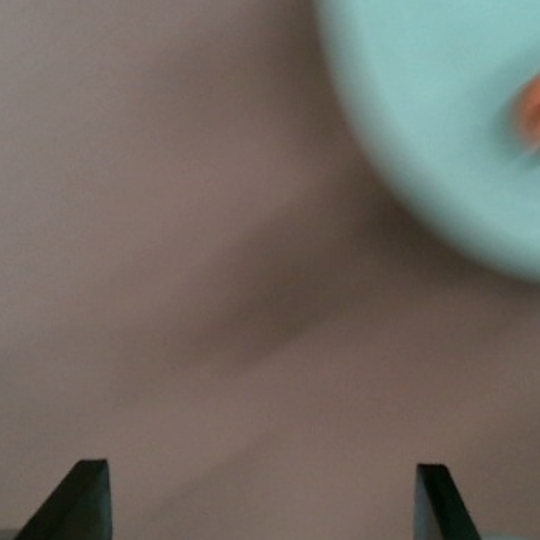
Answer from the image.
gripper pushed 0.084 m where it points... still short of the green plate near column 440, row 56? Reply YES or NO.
NO
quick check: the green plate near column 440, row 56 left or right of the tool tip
right
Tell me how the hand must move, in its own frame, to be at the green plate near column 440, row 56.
0.052 m right, then 0.117 m up, then 0.048 m forward
